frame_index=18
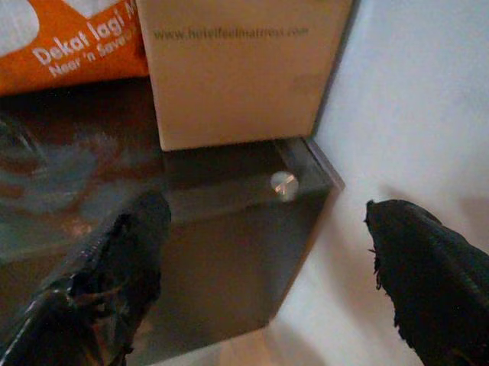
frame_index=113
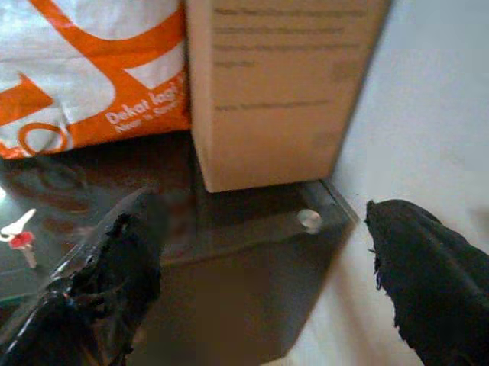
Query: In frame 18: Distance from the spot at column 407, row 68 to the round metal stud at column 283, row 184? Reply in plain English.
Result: They're about 5.8 inches apart.
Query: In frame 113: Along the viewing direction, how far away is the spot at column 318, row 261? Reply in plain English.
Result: The depth is 17.0 inches.
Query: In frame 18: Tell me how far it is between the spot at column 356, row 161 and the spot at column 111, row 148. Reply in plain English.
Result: It's about 10.0 inches.
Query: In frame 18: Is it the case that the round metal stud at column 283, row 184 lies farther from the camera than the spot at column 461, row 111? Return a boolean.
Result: True
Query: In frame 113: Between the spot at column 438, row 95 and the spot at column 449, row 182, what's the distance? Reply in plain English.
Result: I get 3.0 inches.
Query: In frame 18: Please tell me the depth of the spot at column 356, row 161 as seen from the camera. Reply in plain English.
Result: Looks like 11.9 inches.
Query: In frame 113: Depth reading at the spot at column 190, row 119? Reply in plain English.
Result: It's roughly 18.6 inches from the lens.
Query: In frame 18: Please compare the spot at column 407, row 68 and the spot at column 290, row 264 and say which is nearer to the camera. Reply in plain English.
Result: The spot at column 407, row 68, it seems.
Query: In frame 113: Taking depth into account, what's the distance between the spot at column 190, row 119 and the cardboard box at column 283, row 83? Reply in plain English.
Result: Straight line: 7.8 inches.
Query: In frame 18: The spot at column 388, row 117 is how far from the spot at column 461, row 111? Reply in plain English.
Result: About 2.5 inches, straight-line.
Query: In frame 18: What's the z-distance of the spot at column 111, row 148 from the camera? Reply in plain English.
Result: It's 12.9 inches away.
